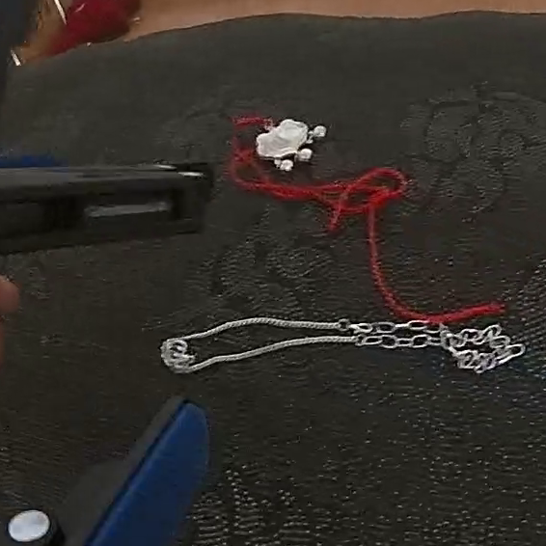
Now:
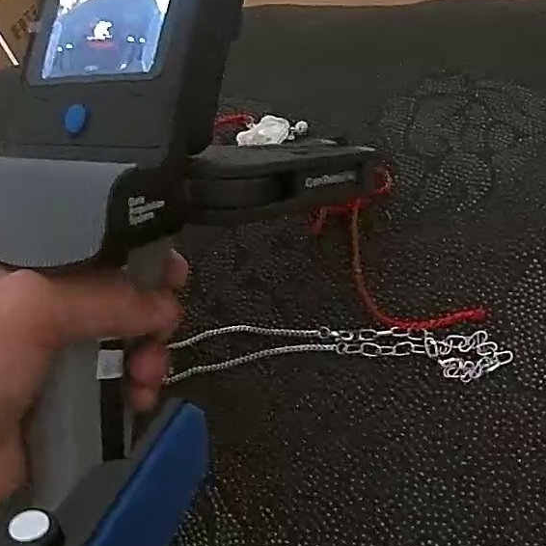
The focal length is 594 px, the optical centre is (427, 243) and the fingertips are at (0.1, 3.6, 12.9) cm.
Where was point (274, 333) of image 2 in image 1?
[294, 325]
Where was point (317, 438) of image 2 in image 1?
[337, 424]
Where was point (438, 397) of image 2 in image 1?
[453, 387]
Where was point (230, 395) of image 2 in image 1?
[249, 384]
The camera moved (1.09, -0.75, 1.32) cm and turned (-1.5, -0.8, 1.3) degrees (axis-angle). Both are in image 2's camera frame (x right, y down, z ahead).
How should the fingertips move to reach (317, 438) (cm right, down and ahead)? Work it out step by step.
Match in image 1: (337, 424)
Lens distortion: large, but it mostly cancels out here
With the camera's turn undone = (337, 424) rotated by (1.5, 0.8, -1.3) degrees = (350, 409)
Shift in x = 350 - 317 = 33 px
Pixels from centre = 350 - 427 = -77 px
Depth = (focal length * move right - pixels from centre * move ahead) / shift = (594 * 1.09 - (-77) * 1.32) / 33 = (647.46 - (-101.64)) / 33 = 749.1 / 33 = 22.7 cm
Right of the camera ≈ -4.4 cm
Down from the camera ≈ 7.9 cm
From the fingertips = (right, down, depth) - fingertips = (-4.4, 7.9, 22.7) - (0.1, 3.6, 12.9) = (-4.5, 4.3, 9.8) cm
Would closing now pinch that exact spot? no
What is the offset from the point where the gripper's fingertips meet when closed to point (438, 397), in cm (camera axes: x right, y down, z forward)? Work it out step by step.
Match in image 1: (453, 387)
Lens distortion: small
With the camera's turn undone = (453, 387) rotated by (1.5, 0.8, -1.3) degrees = (464, 370)
Shift in y = 370 - 397 = -27 px
Pixels from centre = 370 - 243 = 127 px
Depth = (focal length * move down - pixels from centre * move ahead) / shift = (594 * (-0.75) - 127 * 1.32) / (-27) = (-445.5 - 167.64) / (-27) = -613.14 / (-27) = 22.7 cm
Right of the camera ≈ 0.4 cm
Down from the camera ≈ 6.1 cm
From the fingertips = (right, down, depth) - fingertips = (0.4, 6.1, 22.7) - (0.1, 3.6, 12.9) = (0.3, 2.5, 9.8) cm
Would closing now pinch that exact spot? no
